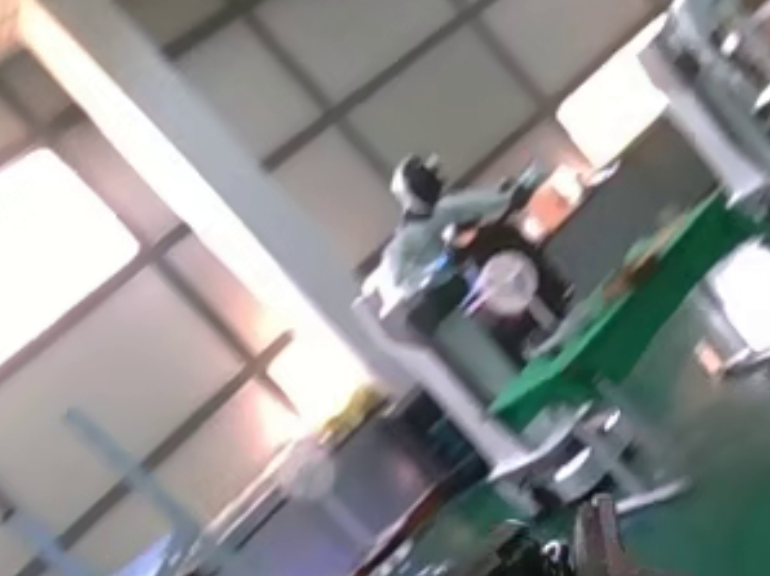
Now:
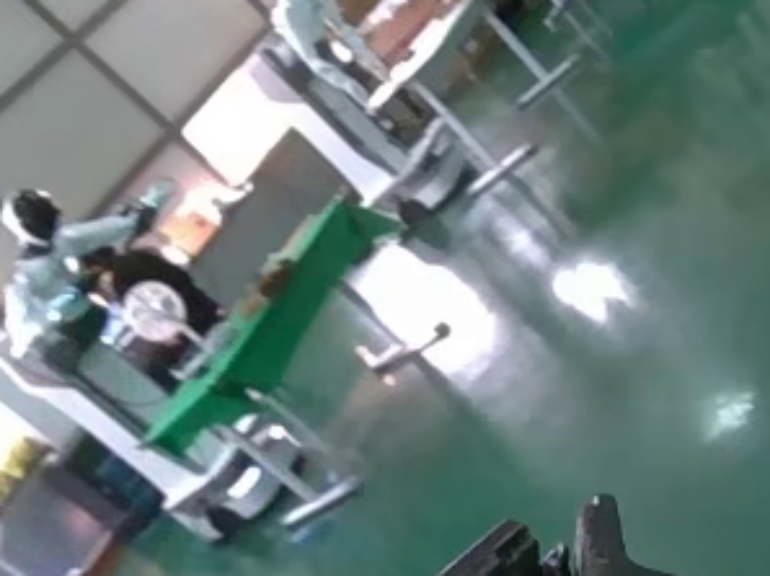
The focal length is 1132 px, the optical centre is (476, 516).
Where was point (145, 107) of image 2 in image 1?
[525, 83]
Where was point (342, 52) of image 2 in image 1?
[730, 43]
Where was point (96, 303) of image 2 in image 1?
[461, 273]
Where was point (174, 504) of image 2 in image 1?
[498, 476]
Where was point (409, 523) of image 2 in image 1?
[736, 535]
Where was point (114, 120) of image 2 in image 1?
[495, 93]
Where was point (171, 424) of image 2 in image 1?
[515, 401]
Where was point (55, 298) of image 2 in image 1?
[427, 265]
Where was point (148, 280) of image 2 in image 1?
[504, 252]
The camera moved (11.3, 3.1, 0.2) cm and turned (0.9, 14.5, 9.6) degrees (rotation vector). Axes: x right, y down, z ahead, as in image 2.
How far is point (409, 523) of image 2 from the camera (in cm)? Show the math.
Same point in image 1: (736, 535)
Lens distortion: small
With the camera's turn undone = (736, 535) rotated by (-0.9, -14.5, -9.6) degrees = (447, 533)
Parallax in x = 447 - 409 = 38 px
Pixels from centre = 447 - 476 = -29 px
Depth = (focal length · move right - pixels from centre · move ahead) / parallax = (1132 · 11.3 - (-29) · 0.2) / 38 = (12791.6 - (-5.8)) / 38 = 12797.4 / 38 = 336.8 cm
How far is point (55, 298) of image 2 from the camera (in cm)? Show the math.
Same point in image 1: (427, 265)
Lens distortion: small
With the camera's turn undone = (427, 265) rotated by (-0.9, -14.5, -9.6) degrees = (90, 309)
Parallax in x = 90 - 55 = 35 px
Pixels from centre = 90 - 476 = -386 px
Depth = (focal length · move right - pixels from centre · move ahead) / parallax = (1132 · 11.3 - (-386) · 0.2) / 35 = (12791.6 - (-77.2)) / 35 = 12868.8 / 35 = 367.7 cm
